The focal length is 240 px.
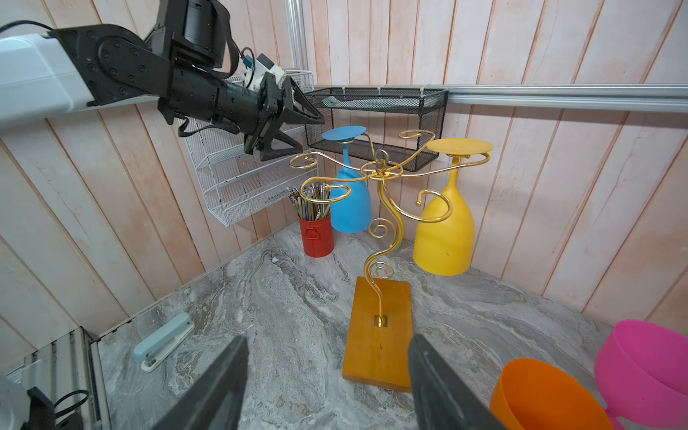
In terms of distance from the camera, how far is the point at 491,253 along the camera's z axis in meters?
0.58

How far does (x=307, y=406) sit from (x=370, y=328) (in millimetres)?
160

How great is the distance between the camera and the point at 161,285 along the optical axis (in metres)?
0.65

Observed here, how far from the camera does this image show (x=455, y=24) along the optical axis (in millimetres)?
474

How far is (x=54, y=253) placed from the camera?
48.7 cm

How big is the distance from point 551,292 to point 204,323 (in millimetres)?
763

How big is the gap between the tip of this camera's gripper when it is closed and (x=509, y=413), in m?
0.25

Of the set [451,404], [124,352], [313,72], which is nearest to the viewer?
[451,404]

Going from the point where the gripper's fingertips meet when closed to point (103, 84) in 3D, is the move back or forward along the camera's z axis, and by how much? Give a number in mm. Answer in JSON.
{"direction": "forward", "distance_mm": 131}

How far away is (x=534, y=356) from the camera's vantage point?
0.42m

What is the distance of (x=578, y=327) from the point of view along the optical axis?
451mm

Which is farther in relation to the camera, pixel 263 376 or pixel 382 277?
pixel 382 277

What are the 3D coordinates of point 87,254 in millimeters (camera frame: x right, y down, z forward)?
(-525, 90, 526)

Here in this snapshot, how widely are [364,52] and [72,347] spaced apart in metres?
0.92

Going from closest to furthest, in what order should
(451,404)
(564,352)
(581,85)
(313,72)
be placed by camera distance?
(451,404)
(581,85)
(564,352)
(313,72)

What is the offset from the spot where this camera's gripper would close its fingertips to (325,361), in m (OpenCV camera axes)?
(-0.002, 0.209, 0.346)

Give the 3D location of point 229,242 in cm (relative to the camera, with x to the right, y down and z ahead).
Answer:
(-30.9, 9.3, 76.3)

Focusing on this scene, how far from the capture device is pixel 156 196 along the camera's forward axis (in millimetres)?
588

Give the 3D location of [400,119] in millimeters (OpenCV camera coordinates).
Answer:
(190, -224, 623)

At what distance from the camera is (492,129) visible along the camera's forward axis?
49.4 centimetres

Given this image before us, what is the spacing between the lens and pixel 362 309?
50.1 centimetres

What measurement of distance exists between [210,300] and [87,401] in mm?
239

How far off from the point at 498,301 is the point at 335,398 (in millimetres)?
389

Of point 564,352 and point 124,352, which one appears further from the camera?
point 124,352

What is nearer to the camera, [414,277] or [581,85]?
[581,85]

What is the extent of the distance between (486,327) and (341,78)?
674 mm

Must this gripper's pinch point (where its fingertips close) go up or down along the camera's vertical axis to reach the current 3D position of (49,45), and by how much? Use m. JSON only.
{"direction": "up", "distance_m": 0.179}
